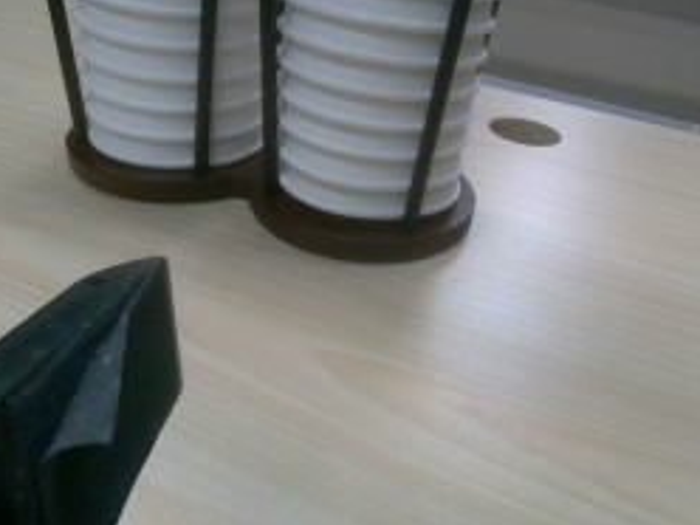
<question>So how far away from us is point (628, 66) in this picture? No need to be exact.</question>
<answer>The camera is 146 centimeters from point (628, 66).</answer>
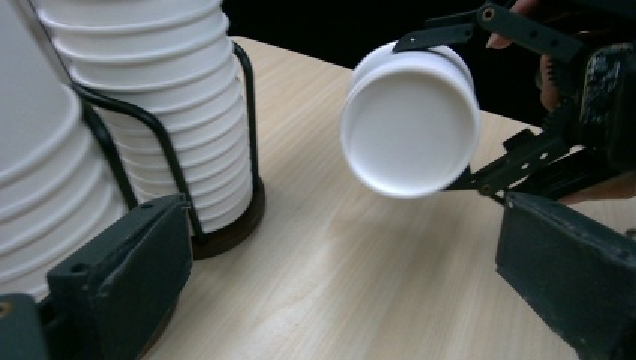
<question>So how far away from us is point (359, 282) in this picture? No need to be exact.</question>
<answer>The camera is 24 centimeters from point (359, 282).</answer>
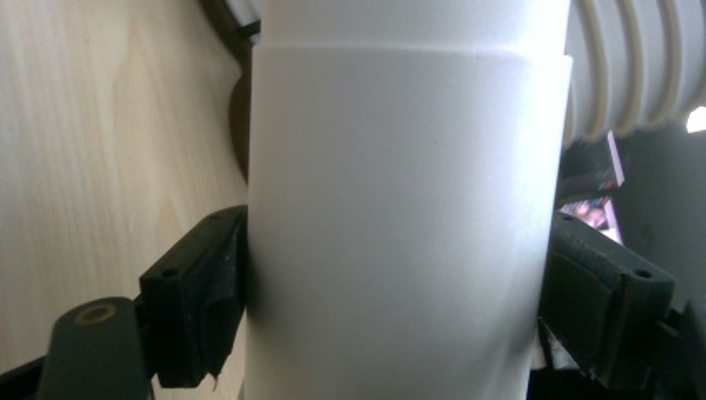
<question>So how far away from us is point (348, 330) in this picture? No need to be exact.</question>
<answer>The camera is 7 centimeters from point (348, 330).</answer>
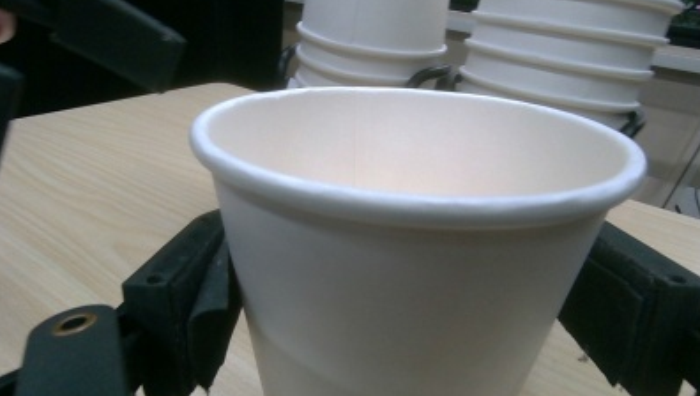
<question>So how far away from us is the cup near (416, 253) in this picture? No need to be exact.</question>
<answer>The camera is 4 centimeters from the cup near (416, 253).</answer>
